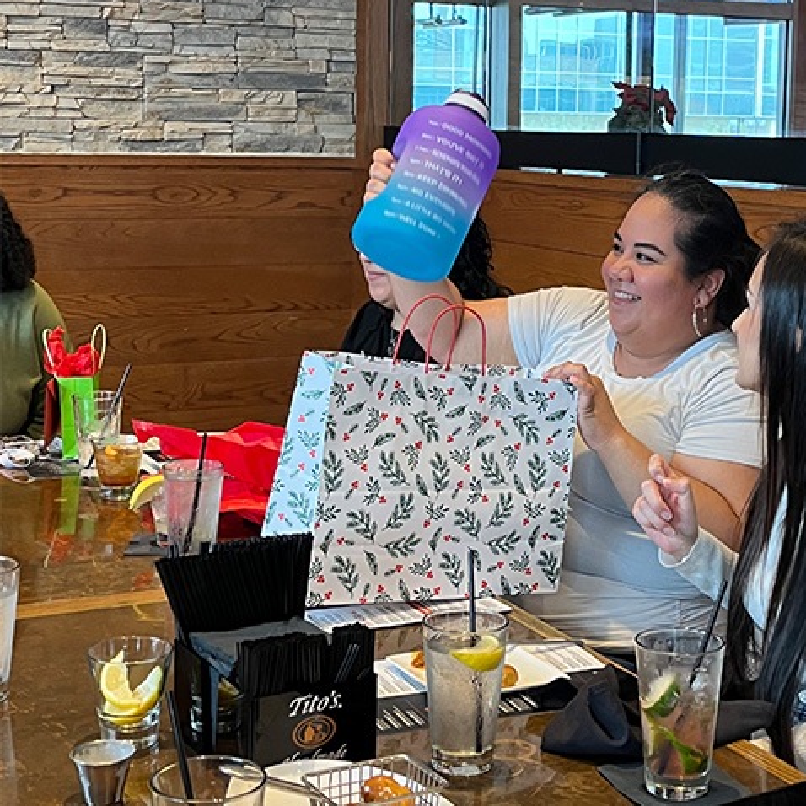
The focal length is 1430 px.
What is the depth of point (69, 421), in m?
2.477
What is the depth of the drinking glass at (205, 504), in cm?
185.7
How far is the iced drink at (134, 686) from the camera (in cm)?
134.5
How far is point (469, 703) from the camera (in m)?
1.314
